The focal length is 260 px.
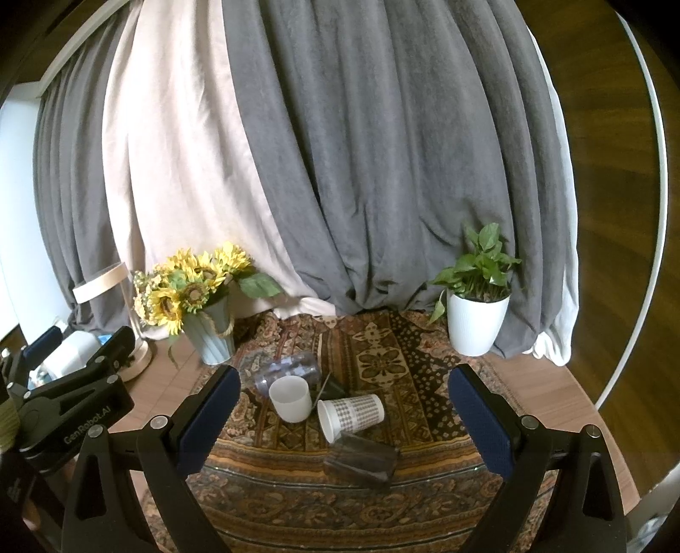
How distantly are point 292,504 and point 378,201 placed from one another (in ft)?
1.855

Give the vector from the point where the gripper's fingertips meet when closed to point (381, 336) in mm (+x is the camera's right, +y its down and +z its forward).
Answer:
(91, 75, 508)

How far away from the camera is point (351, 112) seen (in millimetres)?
453

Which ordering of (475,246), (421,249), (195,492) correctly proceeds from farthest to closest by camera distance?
(421,249) > (475,246) > (195,492)

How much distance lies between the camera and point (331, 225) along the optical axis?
55.5cm

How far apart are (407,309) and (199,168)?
0.629 meters

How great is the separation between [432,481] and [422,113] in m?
0.674

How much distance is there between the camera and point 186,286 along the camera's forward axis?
44.2cm

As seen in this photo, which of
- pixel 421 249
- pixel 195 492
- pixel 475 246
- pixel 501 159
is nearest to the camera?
pixel 195 492

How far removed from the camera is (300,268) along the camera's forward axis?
0.691 m

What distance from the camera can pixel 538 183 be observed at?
35.9 centimetres

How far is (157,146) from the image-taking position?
0.449 m

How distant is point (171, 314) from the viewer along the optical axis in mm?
436

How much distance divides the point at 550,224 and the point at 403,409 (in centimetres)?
44.5

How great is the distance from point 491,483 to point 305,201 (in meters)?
0.603

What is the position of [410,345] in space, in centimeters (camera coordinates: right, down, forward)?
(15.7, 12.7, 59.3)

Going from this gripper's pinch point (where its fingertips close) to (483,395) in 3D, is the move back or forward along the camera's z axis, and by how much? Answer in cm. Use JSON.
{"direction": "back", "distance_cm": 4.9}

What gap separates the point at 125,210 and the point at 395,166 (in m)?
0.728

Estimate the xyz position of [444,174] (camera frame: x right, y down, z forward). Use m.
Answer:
(0.213, -0.246, 0.484)

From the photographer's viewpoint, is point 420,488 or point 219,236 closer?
point 420,488

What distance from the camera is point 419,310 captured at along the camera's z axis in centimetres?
66.2

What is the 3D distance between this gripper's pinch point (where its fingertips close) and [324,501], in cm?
29.8

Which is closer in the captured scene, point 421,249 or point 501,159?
point 501,159

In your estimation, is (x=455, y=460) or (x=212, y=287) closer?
(x=455, y=460)

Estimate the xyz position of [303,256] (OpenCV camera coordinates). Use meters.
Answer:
(-0.105, -0.091, 0.668)

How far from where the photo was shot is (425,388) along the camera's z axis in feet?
1.530

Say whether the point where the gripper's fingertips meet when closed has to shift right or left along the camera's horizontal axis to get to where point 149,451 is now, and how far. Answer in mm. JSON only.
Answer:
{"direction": "left", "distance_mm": 57}
